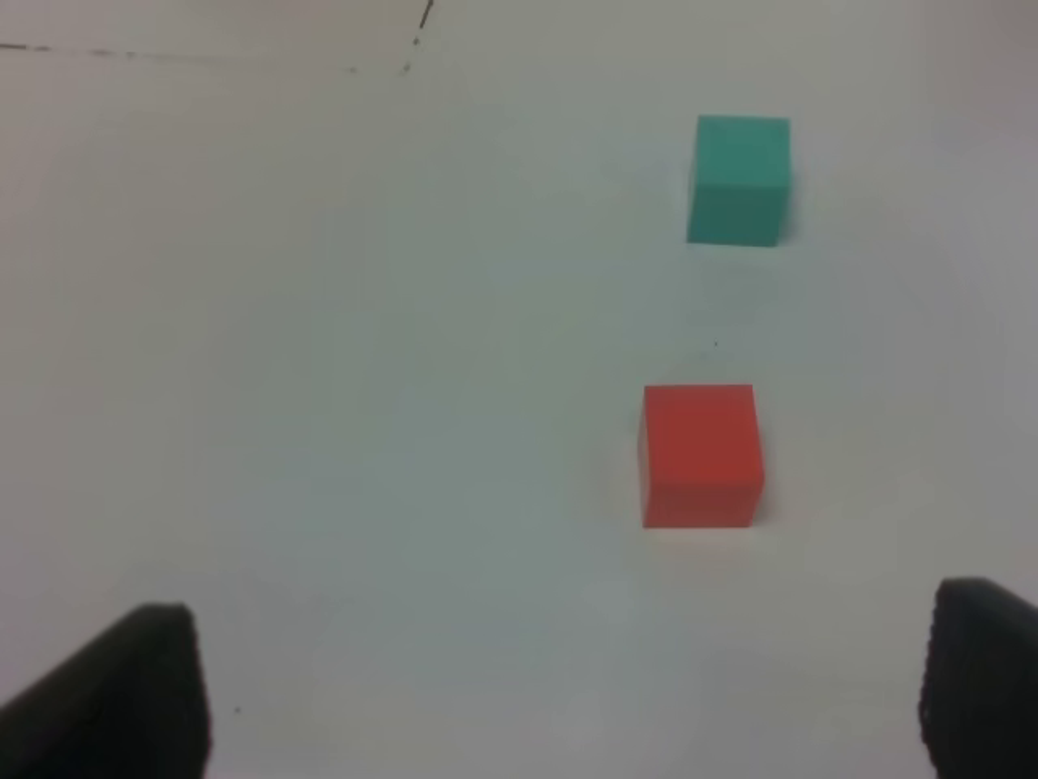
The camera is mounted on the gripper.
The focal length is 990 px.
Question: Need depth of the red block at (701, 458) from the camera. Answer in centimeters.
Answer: 35.6

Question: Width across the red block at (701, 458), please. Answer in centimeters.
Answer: 4.3

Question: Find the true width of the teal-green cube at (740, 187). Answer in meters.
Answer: 0.042

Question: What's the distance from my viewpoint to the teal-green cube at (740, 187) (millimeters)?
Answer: 430

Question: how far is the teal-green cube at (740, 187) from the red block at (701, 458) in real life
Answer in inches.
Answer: 5.4

